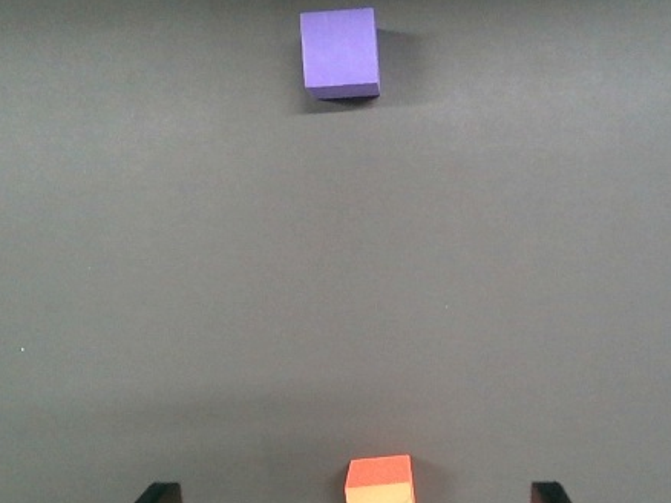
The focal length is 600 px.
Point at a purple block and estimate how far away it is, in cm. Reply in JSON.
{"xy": [340, 60], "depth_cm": 48.8}
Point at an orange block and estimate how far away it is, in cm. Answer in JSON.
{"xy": [377, 482], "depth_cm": 55.6}
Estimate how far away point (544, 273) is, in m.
0.561
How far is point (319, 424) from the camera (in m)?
0.591
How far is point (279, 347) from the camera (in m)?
0.582
